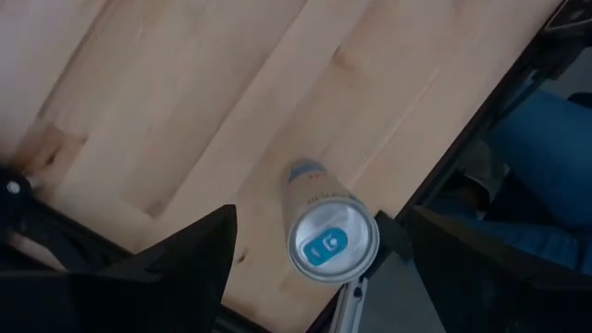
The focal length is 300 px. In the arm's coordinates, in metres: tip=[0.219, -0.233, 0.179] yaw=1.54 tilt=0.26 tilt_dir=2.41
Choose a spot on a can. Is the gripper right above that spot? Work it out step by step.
Can: at (331, 228)
Where the gripper would land: (277, 160)
Offset right in the image ≈ 0.018 m
Offset up in the image ≈ -0.023 m
Image right, in the arm's axes = (cos(yaw), sin(yaw)) = (cos(1.54), sin(1.54)) = (0.031, 1.000)
Image up, in the arm's axes = (-sin(yaw), cos(yaw)) = (-1.000, 0.031)
Move = offset right × image right + offset up × image up = 0.018 × (0.031, 1.000) + (-0.023) × (-1.000, 0.031) = (0.024, 0.017) m
Goal = tip + move = (0.219, -0.233) + (0.024, 0.017) = (0.243, -0.216) m
Distance to move = √(0.024² + 0.017²) = 0.029 m
Lined up (within 0.02 m)? 0.029 ≥ 0.02, so no
